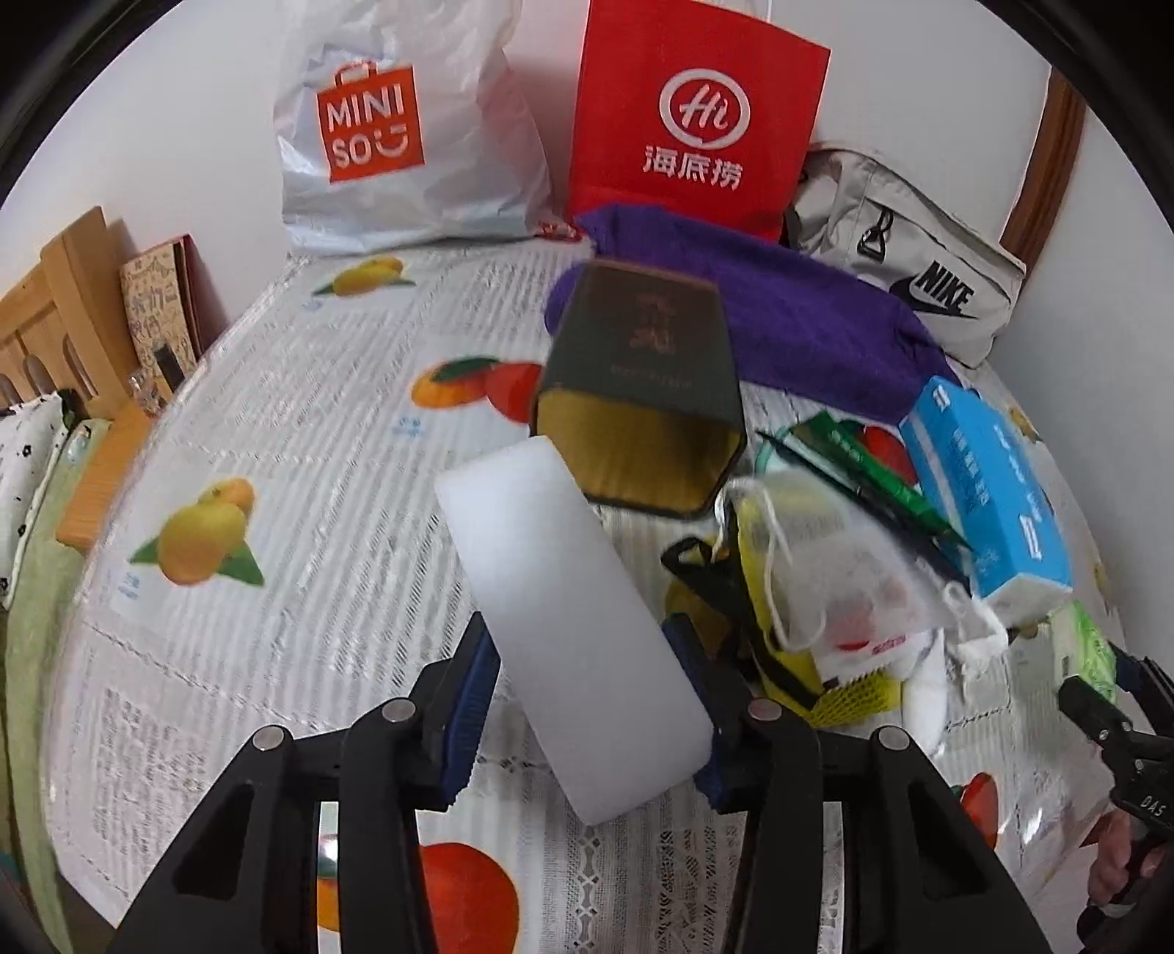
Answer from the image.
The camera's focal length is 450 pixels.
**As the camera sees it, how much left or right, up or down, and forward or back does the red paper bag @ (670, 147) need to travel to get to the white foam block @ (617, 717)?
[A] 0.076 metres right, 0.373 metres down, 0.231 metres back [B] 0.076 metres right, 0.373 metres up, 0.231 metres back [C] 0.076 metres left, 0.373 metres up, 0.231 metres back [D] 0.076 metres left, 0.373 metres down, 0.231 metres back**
D

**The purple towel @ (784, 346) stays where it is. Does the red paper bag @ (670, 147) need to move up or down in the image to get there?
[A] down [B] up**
A

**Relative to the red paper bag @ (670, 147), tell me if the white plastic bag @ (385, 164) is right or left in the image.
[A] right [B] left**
B

